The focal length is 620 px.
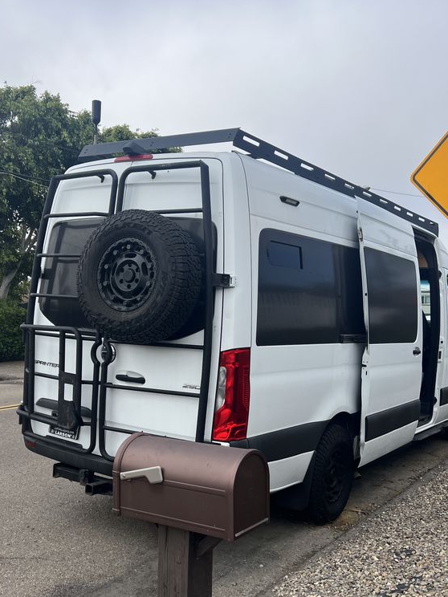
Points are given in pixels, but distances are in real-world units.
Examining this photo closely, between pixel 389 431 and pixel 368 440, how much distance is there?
0.55 m

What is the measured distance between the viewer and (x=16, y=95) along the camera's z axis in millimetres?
21522

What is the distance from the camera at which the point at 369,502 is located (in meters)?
5.54

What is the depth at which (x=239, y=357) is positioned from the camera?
12.6 ft

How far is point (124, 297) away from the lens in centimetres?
387

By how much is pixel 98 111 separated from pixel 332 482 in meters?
14.2

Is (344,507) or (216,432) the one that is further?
(344,507)

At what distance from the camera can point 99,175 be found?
4.45 m

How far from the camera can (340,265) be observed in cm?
505

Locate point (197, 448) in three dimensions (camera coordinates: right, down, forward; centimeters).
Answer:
(-10, 56, 227)

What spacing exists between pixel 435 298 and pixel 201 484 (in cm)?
552

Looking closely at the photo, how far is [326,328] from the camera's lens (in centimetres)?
480

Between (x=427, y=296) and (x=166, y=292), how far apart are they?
5.59 metres

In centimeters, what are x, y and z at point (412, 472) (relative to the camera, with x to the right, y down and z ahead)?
(208, 192, 668)

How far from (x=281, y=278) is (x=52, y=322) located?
1789 millimetres

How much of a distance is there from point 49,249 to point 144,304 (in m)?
1.49

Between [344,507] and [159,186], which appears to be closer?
[159,186]

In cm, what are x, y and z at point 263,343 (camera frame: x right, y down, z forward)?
(26, 30, 406)

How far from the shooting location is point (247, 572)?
13.1 feet

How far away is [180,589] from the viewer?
2.19 m

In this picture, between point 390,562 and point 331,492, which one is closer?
point 390,562
